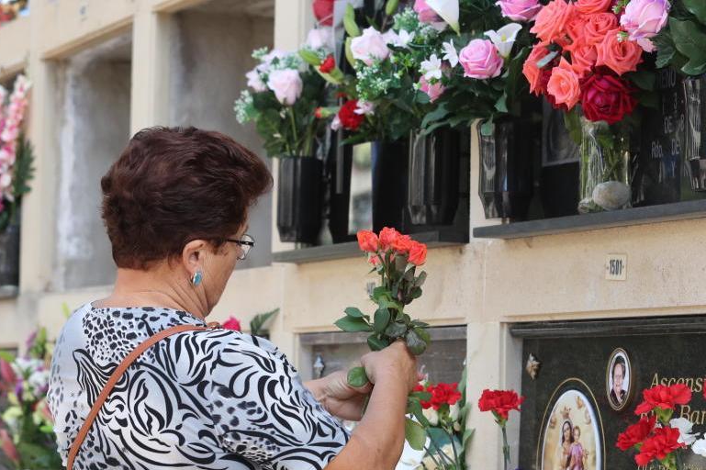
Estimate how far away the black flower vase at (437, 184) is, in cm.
479.7
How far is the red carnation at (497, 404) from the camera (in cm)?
417.2
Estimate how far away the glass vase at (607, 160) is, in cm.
416.0
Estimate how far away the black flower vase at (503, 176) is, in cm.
453.1
